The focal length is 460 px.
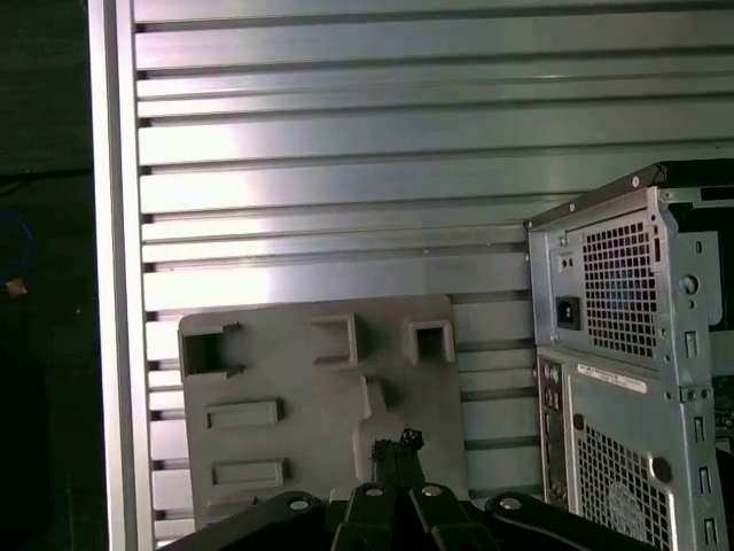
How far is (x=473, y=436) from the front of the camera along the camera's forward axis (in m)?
0.365

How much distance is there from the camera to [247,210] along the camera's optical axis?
368mm

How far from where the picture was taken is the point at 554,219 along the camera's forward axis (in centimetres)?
31.5

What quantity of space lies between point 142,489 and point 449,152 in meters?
0.366

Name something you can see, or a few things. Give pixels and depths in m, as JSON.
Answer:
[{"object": "slatted counter", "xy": [345, 138], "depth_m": 0.368}, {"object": "grey moulded tray", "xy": [299, 392], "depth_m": 0.355}]

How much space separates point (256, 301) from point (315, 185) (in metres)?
0.104

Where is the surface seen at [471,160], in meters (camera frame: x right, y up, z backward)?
(0.087, 0.099, -0.370)

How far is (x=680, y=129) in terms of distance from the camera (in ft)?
1.228

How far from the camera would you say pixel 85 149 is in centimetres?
114.5

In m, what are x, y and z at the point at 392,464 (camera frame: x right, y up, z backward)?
(0.009, -0.060, -0.150)

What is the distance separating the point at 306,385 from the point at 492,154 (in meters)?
0.239

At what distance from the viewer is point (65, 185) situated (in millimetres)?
1138

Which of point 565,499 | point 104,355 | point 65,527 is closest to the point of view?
point 565,499

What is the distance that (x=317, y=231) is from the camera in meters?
0.368

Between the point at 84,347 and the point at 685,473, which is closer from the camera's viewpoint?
the point at 685,473

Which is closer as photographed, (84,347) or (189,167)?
(189,167)

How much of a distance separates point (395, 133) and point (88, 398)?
1111mm

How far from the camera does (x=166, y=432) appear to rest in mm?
360
